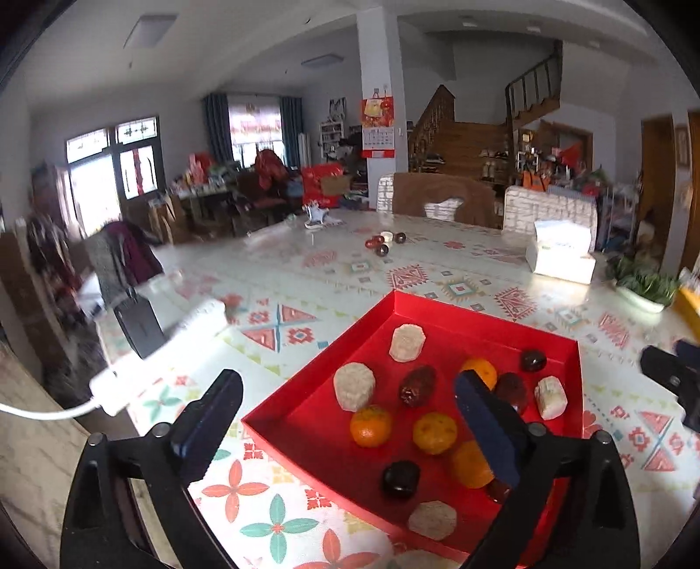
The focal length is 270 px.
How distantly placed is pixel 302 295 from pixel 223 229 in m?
3.605

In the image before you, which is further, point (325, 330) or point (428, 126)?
point (428, 126)

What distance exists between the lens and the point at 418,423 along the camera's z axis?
0.174m

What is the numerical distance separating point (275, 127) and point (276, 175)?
362.6cm

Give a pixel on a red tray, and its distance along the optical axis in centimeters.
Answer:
(306, 420), 20.8 centimeters

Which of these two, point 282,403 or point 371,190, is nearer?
point 282,403

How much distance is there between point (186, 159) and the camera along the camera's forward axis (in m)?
4.057

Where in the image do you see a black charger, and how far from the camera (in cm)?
(140, 326), 22.9 cm

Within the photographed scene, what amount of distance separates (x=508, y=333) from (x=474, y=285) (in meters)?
0.161

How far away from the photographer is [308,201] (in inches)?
112.52

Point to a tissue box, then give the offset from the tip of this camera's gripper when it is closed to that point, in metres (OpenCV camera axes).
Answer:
(560, 256), offset (0.396, -0.107, 0.255)

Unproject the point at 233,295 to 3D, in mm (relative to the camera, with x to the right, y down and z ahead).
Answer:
(-192, 1, 420)

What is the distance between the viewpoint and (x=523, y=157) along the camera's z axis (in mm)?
2139

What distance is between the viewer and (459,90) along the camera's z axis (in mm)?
3722

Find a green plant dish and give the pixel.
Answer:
[641, 287]

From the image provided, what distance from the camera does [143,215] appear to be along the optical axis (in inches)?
142.00

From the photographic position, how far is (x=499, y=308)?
33.9cm

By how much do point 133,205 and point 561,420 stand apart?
5413mm

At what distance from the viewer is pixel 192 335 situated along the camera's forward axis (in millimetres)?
295

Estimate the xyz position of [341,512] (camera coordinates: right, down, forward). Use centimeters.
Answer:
(-0.5, 14.7, 13.8)

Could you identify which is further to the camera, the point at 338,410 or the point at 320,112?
the point at 320,112

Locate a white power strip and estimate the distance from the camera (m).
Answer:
[162, 350], 0.257 m
